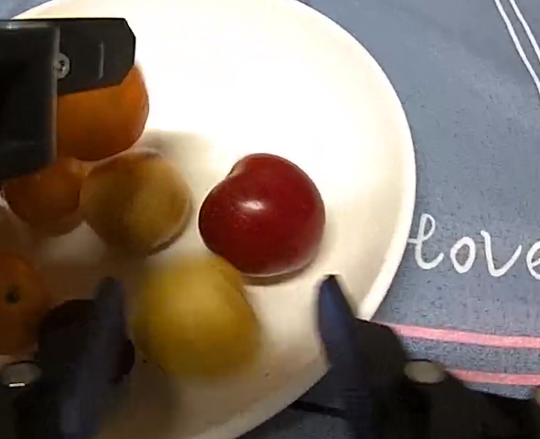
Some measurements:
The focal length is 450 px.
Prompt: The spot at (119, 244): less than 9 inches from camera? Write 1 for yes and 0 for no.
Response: 1

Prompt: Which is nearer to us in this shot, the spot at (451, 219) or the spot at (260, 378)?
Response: spot at (260, 378)

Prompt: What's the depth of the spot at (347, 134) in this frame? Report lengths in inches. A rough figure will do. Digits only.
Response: 7

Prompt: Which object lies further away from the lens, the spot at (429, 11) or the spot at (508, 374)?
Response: spot at (429, 11)

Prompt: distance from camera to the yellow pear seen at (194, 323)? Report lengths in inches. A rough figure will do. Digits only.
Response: 5

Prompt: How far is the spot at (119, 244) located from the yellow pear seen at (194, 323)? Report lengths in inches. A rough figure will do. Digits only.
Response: 2

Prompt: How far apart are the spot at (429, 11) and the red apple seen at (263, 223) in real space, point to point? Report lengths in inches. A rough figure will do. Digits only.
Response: 8

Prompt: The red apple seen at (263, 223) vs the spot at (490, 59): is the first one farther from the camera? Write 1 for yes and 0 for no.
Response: 0

